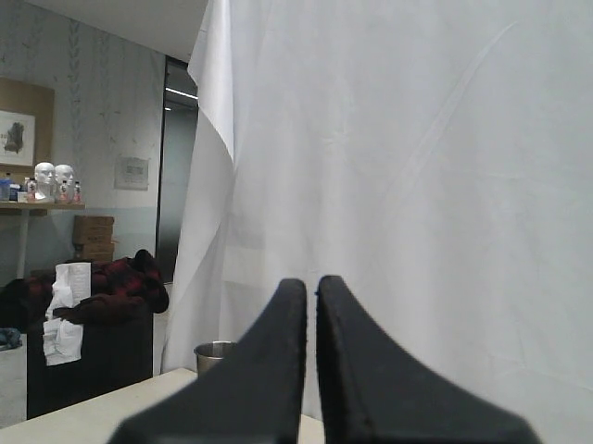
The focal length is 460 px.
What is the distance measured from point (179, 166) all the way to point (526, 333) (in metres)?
4.854

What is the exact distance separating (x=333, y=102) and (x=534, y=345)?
50.0cm

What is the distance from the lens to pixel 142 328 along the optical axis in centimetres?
95.3

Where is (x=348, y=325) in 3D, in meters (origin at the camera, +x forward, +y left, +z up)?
(0.088, -0.010, -0.023)

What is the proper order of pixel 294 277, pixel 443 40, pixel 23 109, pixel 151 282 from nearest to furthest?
pixel 443 40 → pixel 294 277 → pixel 151 282 → pixel 23 109

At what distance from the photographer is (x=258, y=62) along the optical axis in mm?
935

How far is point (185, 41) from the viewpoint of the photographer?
4.652 meters

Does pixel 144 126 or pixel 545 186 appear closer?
pixel 545 186

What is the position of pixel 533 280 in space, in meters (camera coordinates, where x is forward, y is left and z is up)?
(0.627, -0.323, -0.104)

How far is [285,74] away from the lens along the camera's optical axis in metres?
0.895

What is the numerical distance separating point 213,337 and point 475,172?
2.063 ft

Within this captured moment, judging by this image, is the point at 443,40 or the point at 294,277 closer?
the point at 443,40

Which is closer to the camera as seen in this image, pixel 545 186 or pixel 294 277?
pixel 545 186

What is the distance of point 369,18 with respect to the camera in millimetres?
799

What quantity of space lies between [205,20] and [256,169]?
37.3cm

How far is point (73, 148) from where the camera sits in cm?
443.9

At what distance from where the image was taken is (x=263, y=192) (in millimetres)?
908

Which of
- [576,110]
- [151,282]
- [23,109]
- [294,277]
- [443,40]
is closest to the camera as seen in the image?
[576,110]

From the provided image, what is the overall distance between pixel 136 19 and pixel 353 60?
4.154m

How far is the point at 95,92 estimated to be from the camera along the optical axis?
4.582m

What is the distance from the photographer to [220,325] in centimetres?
96.8

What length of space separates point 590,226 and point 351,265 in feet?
1.157

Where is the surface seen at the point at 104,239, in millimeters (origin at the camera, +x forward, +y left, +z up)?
(4539, 1888, -346)
